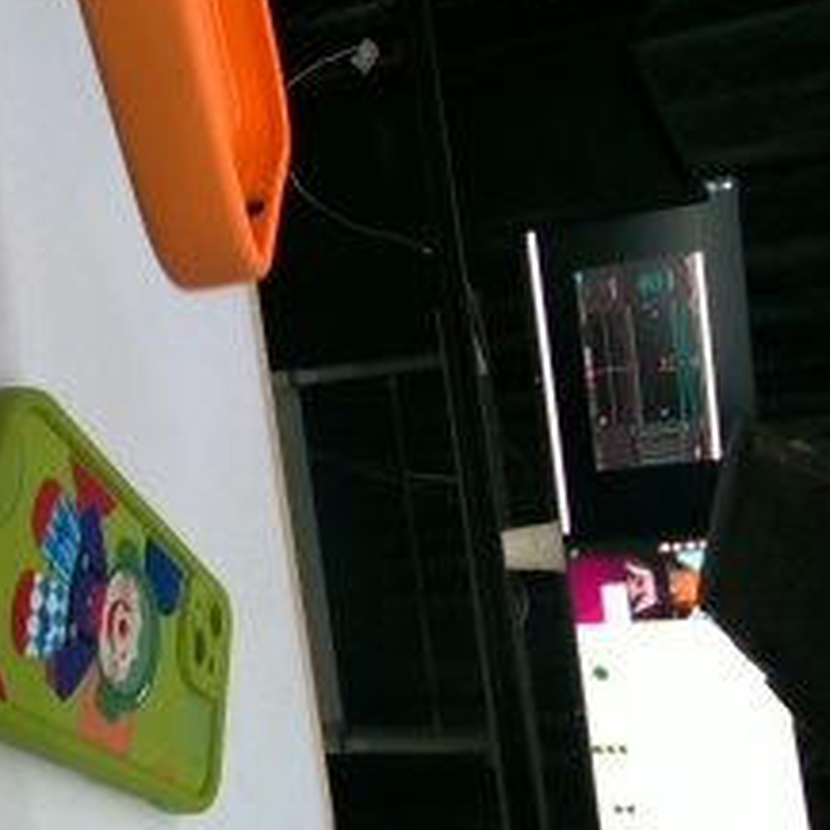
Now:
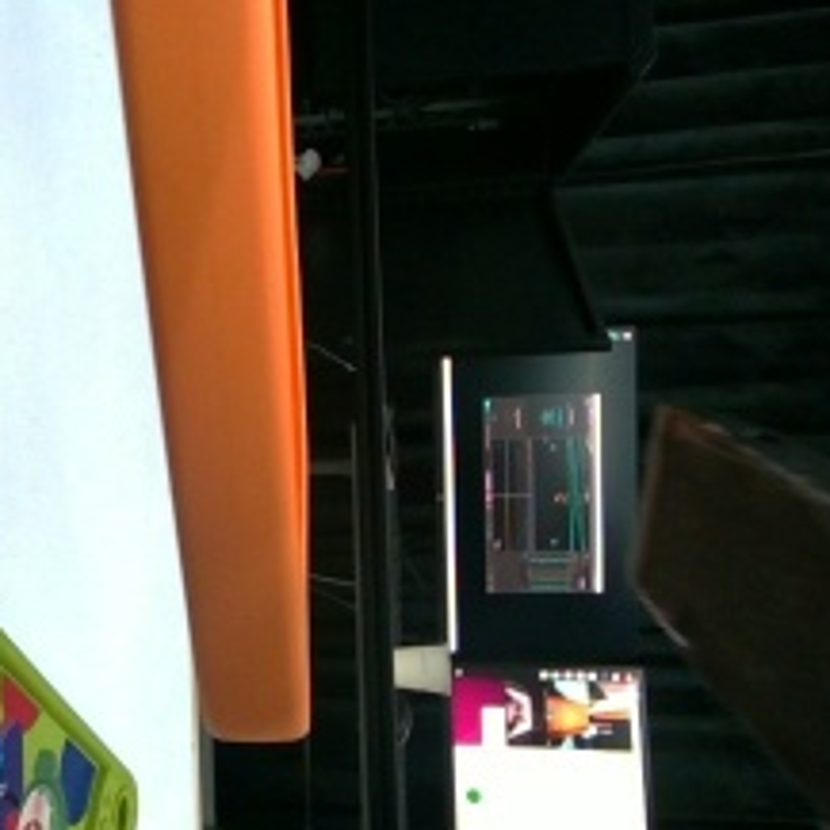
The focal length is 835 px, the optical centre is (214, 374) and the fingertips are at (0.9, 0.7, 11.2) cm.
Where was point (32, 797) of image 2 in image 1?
[117, 577]
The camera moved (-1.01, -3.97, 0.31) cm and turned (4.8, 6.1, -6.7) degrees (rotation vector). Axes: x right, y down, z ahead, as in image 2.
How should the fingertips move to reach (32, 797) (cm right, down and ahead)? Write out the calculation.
Same point in image 1: (117, 577)
Lens distortion: small
Corrected for the turn = (117, 577) rotated by (-4.8, -6.1, 6.7) degrees = (-6, 639)
Shift in y = 639 - 797 = -158 px
Pixels from centre = 639 - 374 = 265 px
Depth = (focal length * move down - pixels from centre * move ahead) / shift = (835 * (-3.97) - 265 * 0.31) / (-158) = (-3314.95 - 82.15) / (-158) = -3397.1 / (-158) = 21.5 cm
Right of the camera = (x - centre x) * depth / focal length = (32 - 214) * 21.5 / 835 = -4.7 cm
Down from the camera = (y - centre y) * depth / focal length = (797 - 374) * 21.5 / 835 = 10.9 cm
Offset = (right, down, depth) - fingertips = (-4.7, 10.9, 21.5) - (0.9, 0.7, 11.2) = (-5.6, 10.2, 10.3) cm
Between the fingers? no
